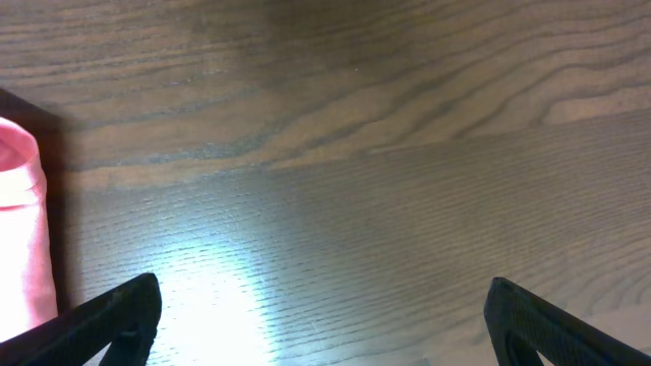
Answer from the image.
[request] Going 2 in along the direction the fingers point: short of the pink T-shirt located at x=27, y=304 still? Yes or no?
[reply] yes
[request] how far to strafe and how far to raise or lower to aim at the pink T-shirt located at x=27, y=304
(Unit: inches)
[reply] left 7.6 in, down 3.6 in
